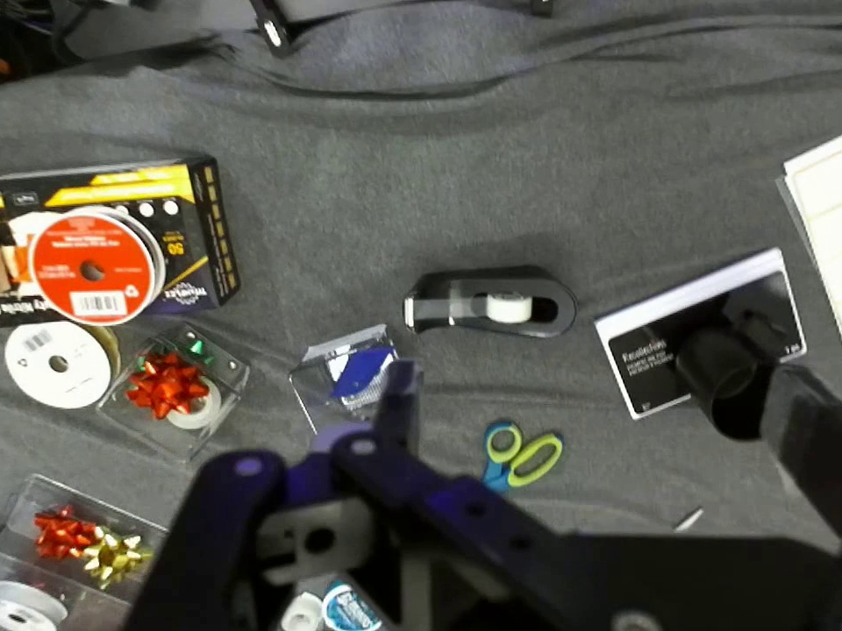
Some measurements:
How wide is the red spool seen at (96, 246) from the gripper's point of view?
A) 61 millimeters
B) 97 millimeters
B)
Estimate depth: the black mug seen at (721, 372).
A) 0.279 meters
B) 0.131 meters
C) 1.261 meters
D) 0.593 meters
D)
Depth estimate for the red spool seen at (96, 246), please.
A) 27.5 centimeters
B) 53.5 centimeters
B)
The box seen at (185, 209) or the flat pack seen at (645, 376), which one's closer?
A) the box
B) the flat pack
A)
